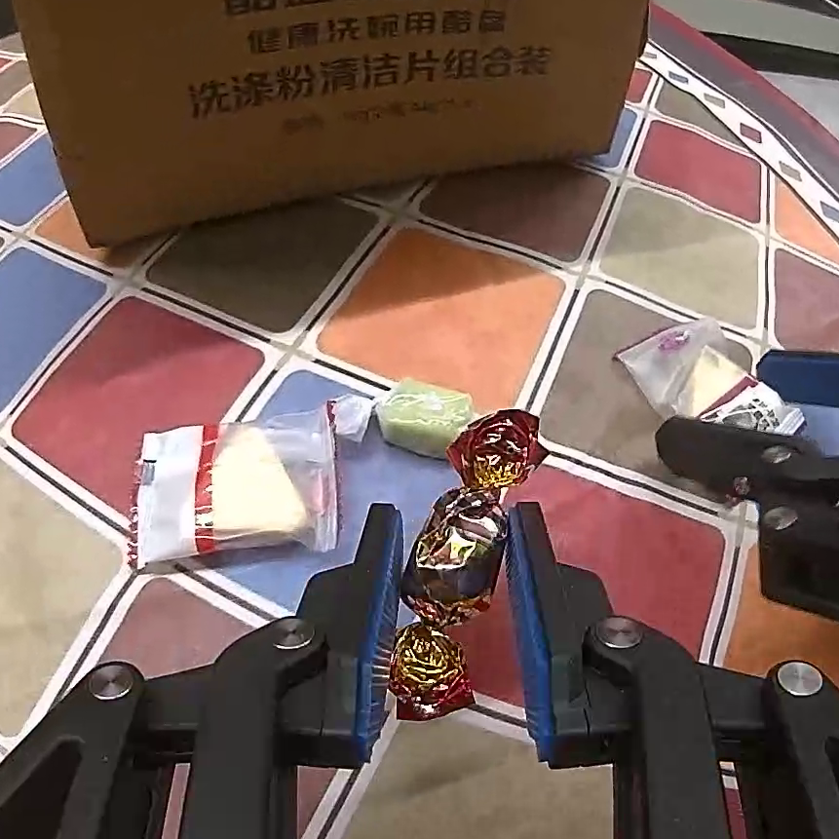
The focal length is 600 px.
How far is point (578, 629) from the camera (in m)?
0.079
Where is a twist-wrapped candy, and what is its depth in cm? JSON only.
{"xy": [457, 552], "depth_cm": 10.6}
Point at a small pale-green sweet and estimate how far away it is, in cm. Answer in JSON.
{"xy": [419, 416], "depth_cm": 16.4}
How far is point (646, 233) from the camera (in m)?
0.238
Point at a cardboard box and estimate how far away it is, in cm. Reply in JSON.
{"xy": [262, 8], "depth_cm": 15.4}
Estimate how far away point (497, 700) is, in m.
0.130
